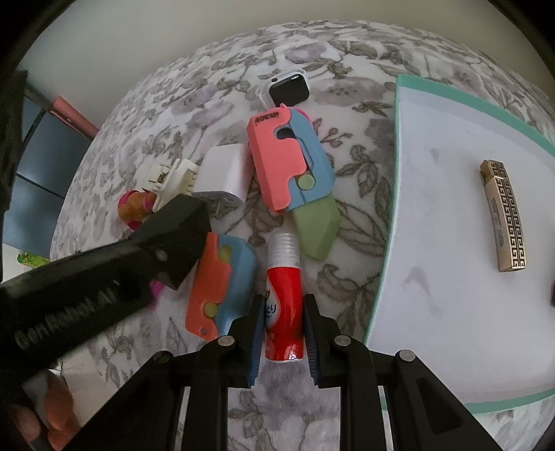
Guess how far the point at (436, 123) is from the lens.
4.8 inches
Say which is more distant from the camera: the point at (223, 419) or the point at (271, 316).
The point at (271, 316)
What's the depth to the point at (298, 229)?
4.9 inches
What is the depth value of the point at (403, 237)?
4.5 inches
Could you estimate how far the point at (229, 316) is from the camera?
4.7 inches
